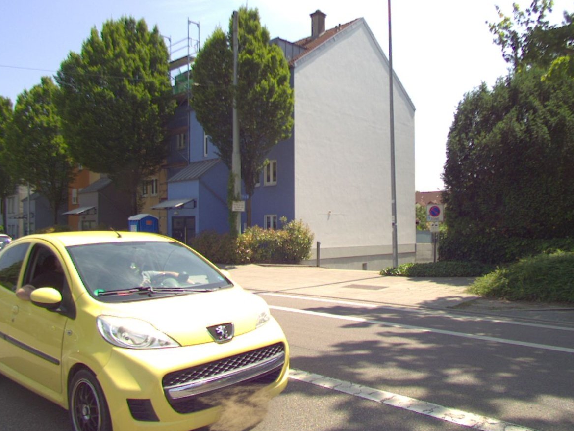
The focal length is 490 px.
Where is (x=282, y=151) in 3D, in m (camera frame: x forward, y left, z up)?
(24.36, 0.21, 3.08)

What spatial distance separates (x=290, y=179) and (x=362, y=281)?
33.3 feet

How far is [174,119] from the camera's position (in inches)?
1134

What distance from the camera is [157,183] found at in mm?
32372

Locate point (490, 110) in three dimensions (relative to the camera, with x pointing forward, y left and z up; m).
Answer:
(15.23, -6.47, 3.23)

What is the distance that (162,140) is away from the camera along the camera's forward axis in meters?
28.1

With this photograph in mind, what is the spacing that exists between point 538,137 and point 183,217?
1761 centimetres

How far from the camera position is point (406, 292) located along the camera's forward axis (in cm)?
1204

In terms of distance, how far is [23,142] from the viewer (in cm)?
3462

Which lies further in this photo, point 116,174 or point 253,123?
point 116,174

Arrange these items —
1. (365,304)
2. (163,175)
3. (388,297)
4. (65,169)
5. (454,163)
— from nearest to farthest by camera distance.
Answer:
1. (365,304)
2. (388,297)
3. (454,163)
4. (163,175)
5. (65,169)

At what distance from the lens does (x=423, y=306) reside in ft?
33.1

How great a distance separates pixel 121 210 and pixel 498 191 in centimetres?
2610

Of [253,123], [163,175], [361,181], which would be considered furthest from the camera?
[163,175]

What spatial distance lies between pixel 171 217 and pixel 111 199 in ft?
29.3

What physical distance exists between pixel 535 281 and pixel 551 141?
17.2 feet

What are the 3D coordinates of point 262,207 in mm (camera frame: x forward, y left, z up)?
(25314, 1248, 380)

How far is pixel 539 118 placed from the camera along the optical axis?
46.2 ft

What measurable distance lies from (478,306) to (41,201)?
130 ft

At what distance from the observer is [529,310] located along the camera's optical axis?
30.0 feet

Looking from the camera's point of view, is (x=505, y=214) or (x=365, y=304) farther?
(x=505, y=214)

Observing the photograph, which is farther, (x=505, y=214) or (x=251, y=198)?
(x=251, y=198)

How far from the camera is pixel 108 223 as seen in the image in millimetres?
33220
